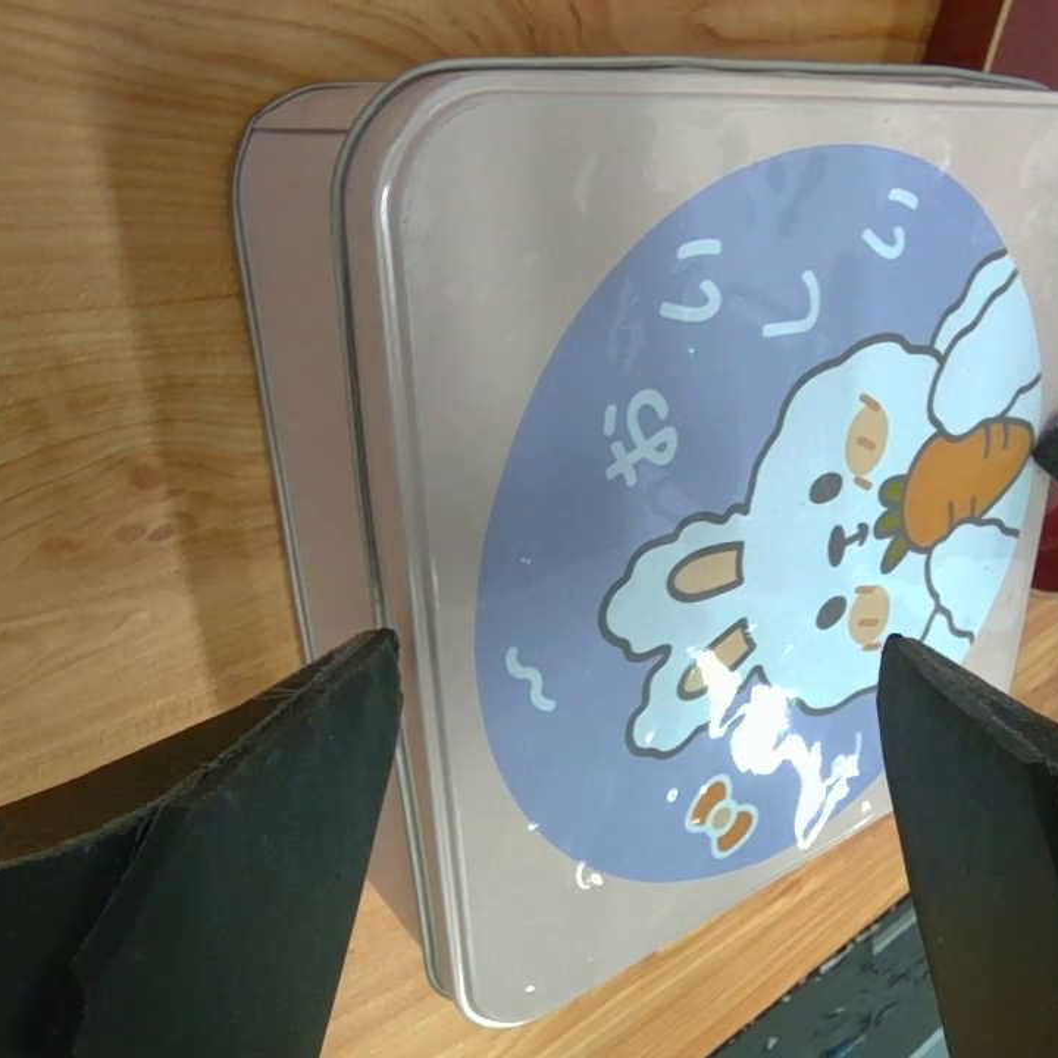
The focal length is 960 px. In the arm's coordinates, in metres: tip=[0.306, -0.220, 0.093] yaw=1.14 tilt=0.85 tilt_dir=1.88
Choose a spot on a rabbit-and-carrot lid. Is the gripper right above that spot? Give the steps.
Rabbit-and-carrot lid: at (750, 509)
Where the gripper would land: (555, 613)
Offset right in the image ~ 0.046 m
Offset up in the image ~ 0.010 m
Image right, in the arm's axes = (cos(yaw), sin(yaw)) = (cos(1.14), sin(1.14)) = (0.418, 0.909)
Image up, in the arm's axes = (-sin(yaw), cos(yaw)) = (-0.909, 0.418)
Move = offset right * image right + offset up * image up = 0.046 * (0.418, 0.909) + 0.010 * (-0.909, 0.418) = (0.010, 0.046) m
New position = tip + move = (0.306, -0.220) + (0.010, 0.046) = (0.316, -0.174) m
Distance to move = sqrt(0.010**2 + 0.046**2) = 0.047 m
Lined up (within 0.02 m)? 0.047 >= 0.02, so no
